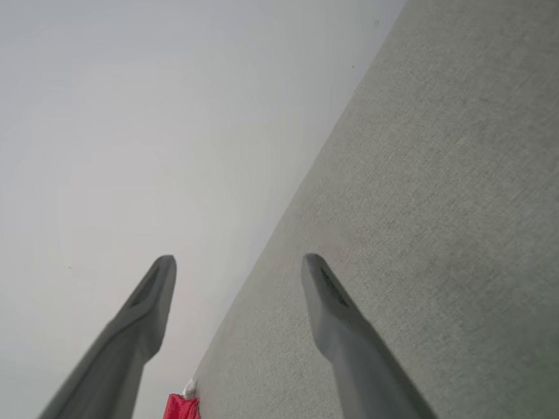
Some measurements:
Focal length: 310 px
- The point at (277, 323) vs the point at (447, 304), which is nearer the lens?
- I'd say the point at (447, 304).
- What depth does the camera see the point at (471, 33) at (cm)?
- 22.9 centimeters or so.
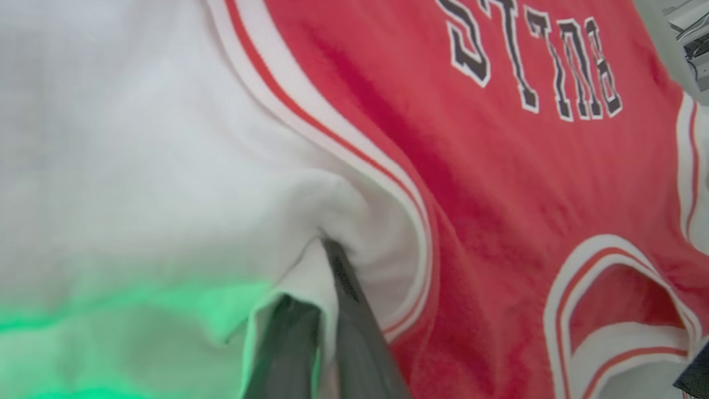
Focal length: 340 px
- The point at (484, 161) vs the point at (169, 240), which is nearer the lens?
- I'd say the point at (169, 240).
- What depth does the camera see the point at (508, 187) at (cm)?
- 13.6 centimeters or so.
